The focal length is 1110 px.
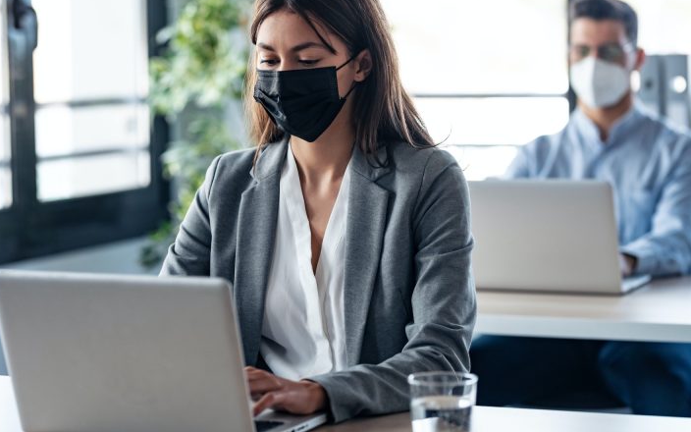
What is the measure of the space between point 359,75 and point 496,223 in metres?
0.69

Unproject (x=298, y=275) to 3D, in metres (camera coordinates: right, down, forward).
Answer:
(-0.07, 0.09, 1.74)

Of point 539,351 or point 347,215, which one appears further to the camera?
point 539,351

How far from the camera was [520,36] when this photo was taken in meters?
4.44

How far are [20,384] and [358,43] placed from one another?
79cm

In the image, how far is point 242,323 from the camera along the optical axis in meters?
1.74

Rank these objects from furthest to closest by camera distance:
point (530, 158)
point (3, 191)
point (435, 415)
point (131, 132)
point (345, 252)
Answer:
point (131, 132) → point (3, 191) → point (530, 158) → point (345, 252) → point (435, 415)

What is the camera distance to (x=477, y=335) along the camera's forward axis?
8.85 feet

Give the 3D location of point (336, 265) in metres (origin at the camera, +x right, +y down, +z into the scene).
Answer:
(-0.01, 0.08, 1.72)

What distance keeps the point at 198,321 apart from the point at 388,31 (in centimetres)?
81

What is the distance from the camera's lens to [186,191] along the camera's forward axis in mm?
4281

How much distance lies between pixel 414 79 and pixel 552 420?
11.2ft

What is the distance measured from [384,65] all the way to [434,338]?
49 centimetres

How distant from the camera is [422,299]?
159 centimetres

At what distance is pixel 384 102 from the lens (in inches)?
70.9

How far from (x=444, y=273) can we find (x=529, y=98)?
118 inches

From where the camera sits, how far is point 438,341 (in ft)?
5.02

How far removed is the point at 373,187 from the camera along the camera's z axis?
1722 mm

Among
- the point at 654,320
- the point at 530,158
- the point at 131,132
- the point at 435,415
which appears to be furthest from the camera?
the point at 131,132

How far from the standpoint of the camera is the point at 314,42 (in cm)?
172

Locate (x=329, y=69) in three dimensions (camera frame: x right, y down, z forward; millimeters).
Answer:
(-25, -231, 1741)

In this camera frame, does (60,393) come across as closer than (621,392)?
Yes
